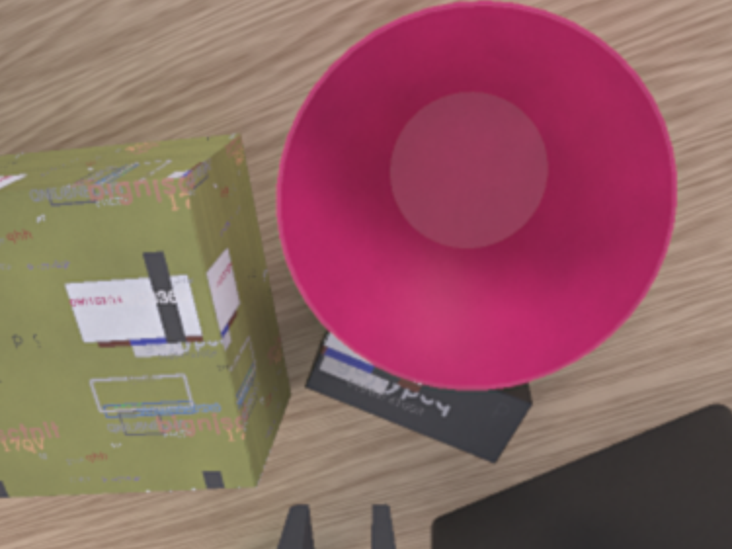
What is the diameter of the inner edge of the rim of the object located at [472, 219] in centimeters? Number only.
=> 13
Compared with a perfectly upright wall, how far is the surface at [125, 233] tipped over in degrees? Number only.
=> 90
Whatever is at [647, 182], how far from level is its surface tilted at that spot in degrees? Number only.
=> 66
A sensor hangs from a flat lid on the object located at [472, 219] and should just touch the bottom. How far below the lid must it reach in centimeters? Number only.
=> 6
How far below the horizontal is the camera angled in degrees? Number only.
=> 67
